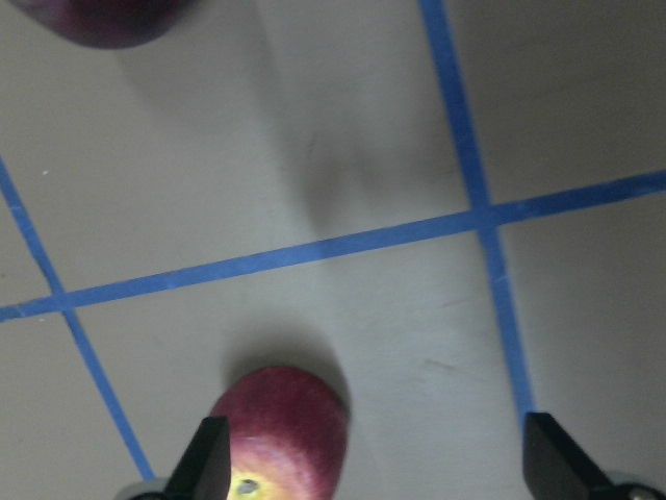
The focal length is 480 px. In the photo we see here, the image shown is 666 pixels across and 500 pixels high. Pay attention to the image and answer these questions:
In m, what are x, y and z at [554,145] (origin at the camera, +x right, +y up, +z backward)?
(0.094, 0.046, -0.207)

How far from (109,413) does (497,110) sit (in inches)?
10.84

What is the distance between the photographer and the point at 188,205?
0.789 feet

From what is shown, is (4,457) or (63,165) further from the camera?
(4,457)

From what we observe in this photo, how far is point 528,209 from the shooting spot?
218mm

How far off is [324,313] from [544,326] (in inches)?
4.30

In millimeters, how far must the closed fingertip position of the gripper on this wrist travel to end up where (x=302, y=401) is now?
87

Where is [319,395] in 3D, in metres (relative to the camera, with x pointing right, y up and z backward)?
(-0.008, -0.074, -0.250)

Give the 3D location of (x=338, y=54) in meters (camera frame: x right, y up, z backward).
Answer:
(0.001, 0.085, -0.207)

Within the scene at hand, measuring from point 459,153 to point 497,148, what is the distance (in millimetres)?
16

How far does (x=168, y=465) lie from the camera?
30.1cm

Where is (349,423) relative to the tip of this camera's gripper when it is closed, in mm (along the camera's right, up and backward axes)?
(-5, -39, -111)

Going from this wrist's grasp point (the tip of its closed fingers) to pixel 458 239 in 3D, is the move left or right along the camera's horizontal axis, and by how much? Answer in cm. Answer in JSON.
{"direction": "right", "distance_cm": 4.5}

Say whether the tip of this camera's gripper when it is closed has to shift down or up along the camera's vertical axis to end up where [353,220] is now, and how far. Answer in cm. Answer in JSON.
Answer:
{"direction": "up", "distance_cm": 7.3}

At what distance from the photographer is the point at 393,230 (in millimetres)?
230

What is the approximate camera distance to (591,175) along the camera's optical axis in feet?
0.686

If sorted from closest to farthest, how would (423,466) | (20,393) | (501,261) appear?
(501,261) → (423,466) → (20,393)

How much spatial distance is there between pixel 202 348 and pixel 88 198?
0.099 metres

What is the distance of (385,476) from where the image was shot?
281 mm

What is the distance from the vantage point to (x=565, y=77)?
19.8 centimetres

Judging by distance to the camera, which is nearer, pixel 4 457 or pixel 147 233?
pixel 147 233

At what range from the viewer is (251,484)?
8.83 inches

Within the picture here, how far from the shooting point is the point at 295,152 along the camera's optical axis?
224 mm

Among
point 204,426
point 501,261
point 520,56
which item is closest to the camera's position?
point 204,426

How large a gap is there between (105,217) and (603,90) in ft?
0.785

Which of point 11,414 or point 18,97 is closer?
point 18,97

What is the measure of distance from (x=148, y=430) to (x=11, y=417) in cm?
9.4
